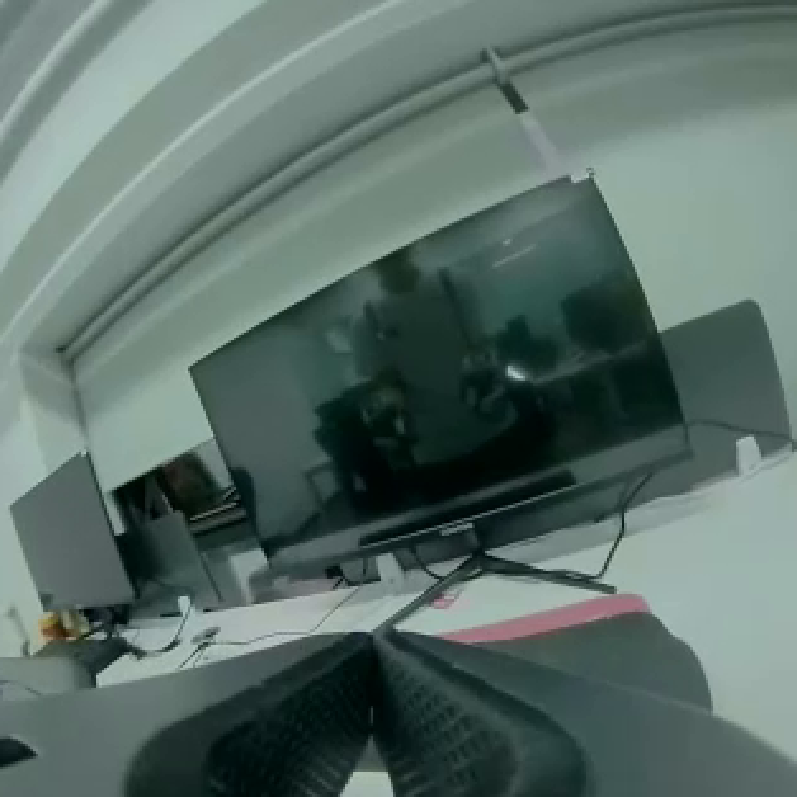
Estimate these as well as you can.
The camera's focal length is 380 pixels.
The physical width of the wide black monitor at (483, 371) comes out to 367 mm.
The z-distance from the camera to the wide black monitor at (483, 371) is 455 mm.
